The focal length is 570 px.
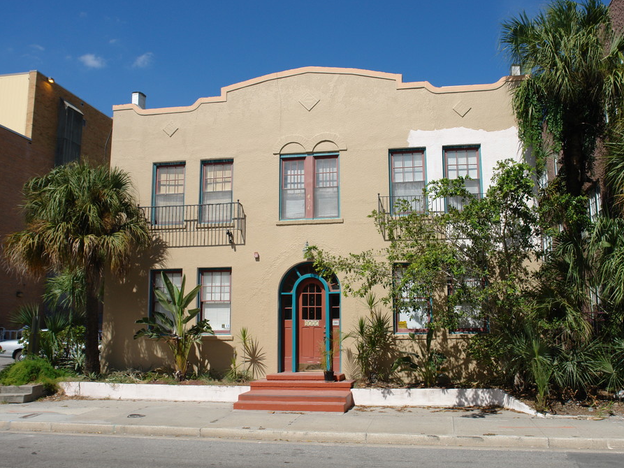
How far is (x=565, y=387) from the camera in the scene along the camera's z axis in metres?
11.0

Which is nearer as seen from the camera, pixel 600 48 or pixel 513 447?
pixel 513 447

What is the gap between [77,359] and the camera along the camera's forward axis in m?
15.0

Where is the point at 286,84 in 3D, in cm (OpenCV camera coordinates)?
(-66, -395, 1511)

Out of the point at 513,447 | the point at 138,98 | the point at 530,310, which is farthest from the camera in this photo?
the point at 138,98

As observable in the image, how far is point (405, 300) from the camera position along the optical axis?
13.5 metres

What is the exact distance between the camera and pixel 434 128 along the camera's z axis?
14205 mm

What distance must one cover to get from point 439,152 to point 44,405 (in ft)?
35.2

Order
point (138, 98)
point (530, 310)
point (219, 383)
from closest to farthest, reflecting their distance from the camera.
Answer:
point (530, 310), point (219, 383), point (138, 98)

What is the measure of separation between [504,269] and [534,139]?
11.3ft

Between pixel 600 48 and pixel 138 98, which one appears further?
pixel 138 98

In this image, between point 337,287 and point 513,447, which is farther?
point 337,287

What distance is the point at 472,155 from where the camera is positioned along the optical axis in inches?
556

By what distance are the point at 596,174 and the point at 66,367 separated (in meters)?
14.5

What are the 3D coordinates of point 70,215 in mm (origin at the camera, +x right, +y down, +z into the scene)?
(-5681, -435, 13642)

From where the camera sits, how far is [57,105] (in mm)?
34432

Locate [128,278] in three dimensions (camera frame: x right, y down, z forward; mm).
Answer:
(-4816, 1170, 15211)

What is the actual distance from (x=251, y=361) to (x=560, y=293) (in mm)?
7277

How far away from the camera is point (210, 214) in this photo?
15.1 meters

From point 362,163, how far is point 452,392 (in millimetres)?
5942

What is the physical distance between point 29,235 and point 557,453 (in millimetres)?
11866

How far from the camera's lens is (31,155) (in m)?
31.9

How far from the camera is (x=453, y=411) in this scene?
11353 millimetres
